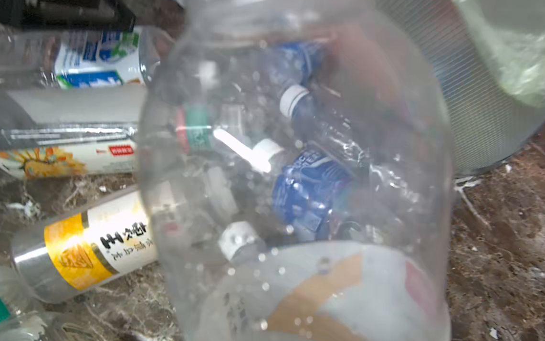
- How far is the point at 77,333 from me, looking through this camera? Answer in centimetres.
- 23.2 cm
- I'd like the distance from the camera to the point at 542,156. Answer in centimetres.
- 29.5 cm
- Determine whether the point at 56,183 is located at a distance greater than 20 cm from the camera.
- yes
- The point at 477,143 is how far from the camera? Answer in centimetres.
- 25.5 cm
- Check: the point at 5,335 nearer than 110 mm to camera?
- no
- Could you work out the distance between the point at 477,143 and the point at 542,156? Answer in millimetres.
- 112 mm
